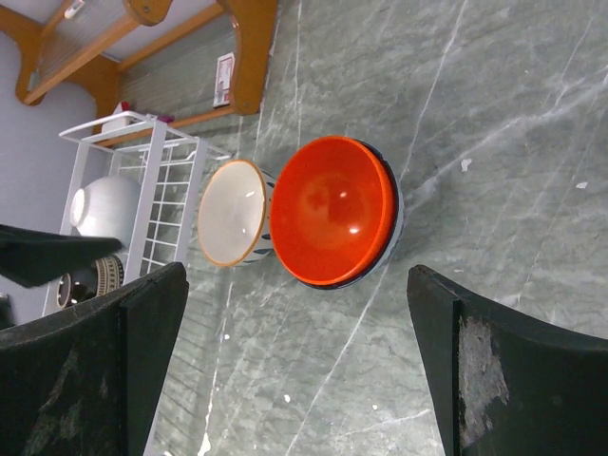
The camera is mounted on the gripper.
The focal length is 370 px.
the spot at pixel (x=392, y=41) distance from viewpoint	13.8 inches
camera range to the spot at pixel (x=263, y=66)	18.5 inches
range to the spot at pixel (x=282, y=332)	14.9 inches
